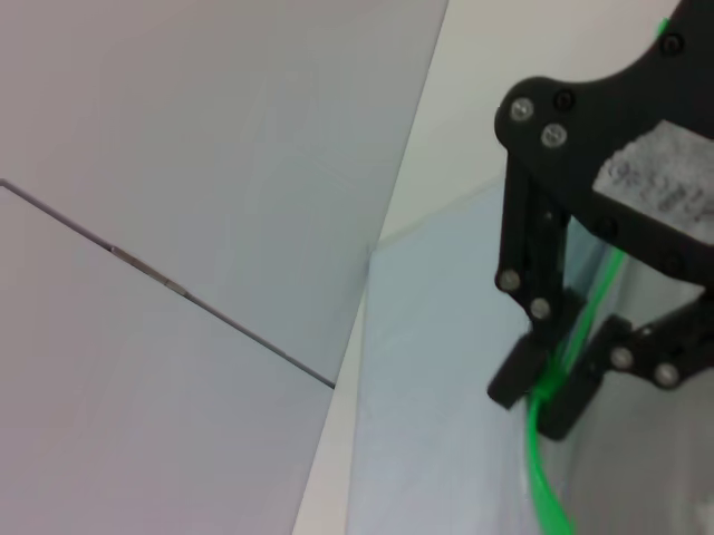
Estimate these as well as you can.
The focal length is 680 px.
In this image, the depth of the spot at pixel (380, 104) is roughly 0.523 m.
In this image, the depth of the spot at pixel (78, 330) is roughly 0.346 m.
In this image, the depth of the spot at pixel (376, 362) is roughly 0.436 m.
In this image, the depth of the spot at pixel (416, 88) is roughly 0.553 m.
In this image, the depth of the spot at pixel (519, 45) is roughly 0.489 m.
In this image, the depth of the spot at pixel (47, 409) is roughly 0.331 m.
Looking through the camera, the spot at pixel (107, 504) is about 0.346 m away.
